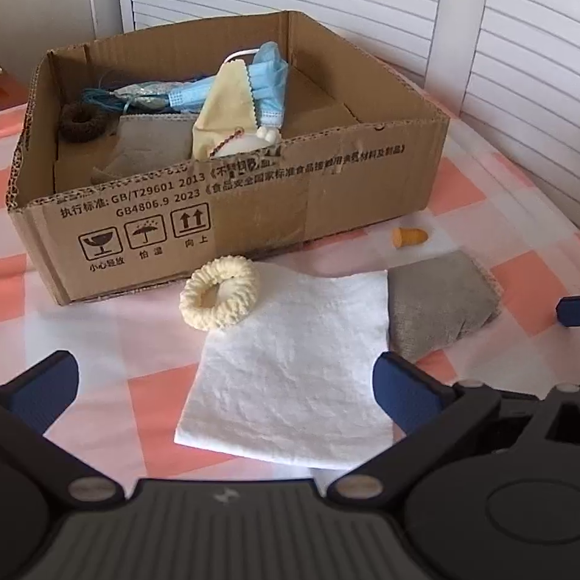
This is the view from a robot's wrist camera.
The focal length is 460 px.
Query: How much distance separates the camera from the cream scrunchie located at (229,310)? Tell me briefly.
Result: It's about 0.224 m away.
Query: I'm wondering how far the yellow cloth located at (229,107) is from the cream scrunchie located at (229,310). Tell me briefly.
Result: 0.158 m
Query: Jaw opening for the cream scrunchie located at (229,310)? Tell me briefly.
Result: Something like 0.042 m.
Query: In terms of depth, which comes first from the camera: the cardboard box located at (357,159) or the yellow cloth located at (229,107)? Tell me briefly.
Result: That's the cardboard box.
